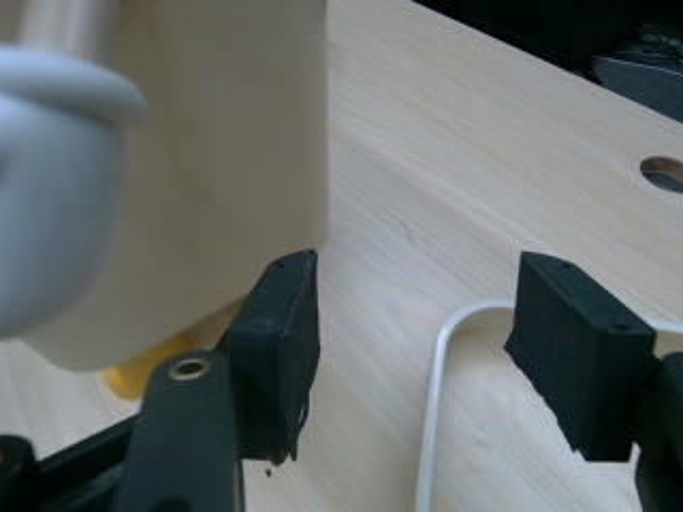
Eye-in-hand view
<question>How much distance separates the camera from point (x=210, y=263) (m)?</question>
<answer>0.192 meters.</answer>
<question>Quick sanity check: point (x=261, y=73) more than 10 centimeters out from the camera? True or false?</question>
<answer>True.</answer>
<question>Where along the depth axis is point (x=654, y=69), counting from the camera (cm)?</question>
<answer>171.1 centimeters.</answer>
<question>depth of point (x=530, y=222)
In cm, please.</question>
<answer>33.8 centimeters.</answer>
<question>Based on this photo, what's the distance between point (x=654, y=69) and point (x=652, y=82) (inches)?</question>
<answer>4.3 inches.</answer>
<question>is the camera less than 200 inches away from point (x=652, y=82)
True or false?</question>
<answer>True.</answer>
